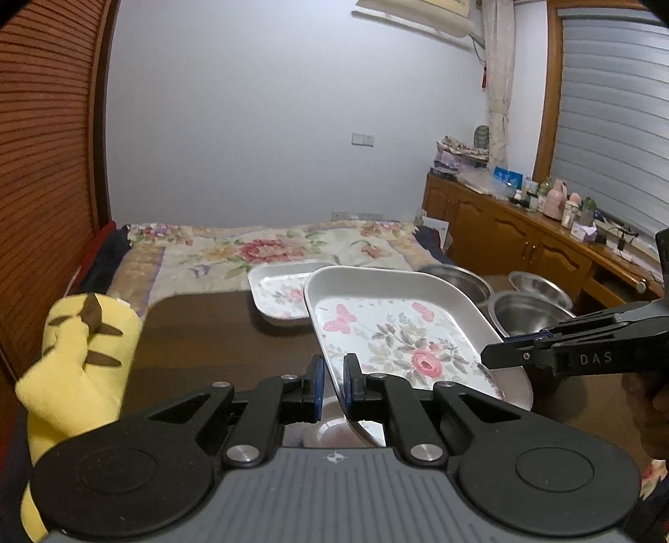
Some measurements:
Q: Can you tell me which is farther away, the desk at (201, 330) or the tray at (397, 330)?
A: It would be the desk.
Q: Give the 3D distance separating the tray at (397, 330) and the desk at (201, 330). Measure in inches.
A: I'd say 9.9 inches.
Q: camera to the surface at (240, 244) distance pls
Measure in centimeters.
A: Maybe 123.7 centimeters.
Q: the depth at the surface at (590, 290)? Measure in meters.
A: Estimated at 1.073 meters.
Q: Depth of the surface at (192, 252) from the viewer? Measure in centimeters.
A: I'd estimate 109.7 centimeters.
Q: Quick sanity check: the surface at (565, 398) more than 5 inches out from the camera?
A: Yes
